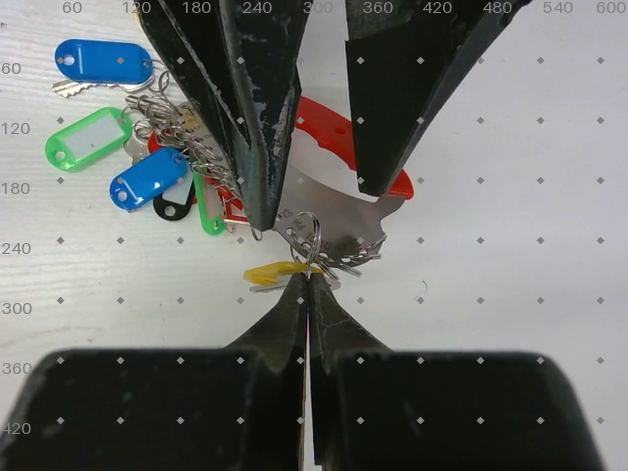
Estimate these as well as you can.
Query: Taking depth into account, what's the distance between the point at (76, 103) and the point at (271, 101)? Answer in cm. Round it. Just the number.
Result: 18
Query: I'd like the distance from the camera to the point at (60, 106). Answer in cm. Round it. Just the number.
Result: 21
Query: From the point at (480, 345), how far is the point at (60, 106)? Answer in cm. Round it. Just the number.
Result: 36
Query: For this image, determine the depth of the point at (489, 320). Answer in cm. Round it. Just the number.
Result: 34
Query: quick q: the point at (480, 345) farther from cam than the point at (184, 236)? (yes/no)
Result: Yes
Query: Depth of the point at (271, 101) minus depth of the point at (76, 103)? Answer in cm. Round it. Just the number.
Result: -12
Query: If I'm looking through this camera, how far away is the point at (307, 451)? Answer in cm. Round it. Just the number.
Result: 10
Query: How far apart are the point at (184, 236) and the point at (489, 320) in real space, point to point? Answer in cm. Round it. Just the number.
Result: 27
